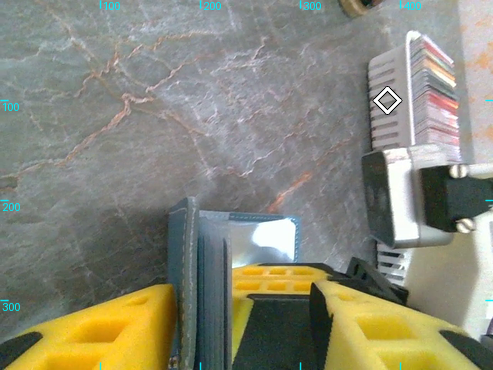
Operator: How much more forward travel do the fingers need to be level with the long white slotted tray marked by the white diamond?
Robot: approx. 0.211 m
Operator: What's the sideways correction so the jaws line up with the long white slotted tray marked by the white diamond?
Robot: right by 0.127 m
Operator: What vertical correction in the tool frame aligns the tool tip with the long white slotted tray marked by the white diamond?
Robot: up by 0.023 m
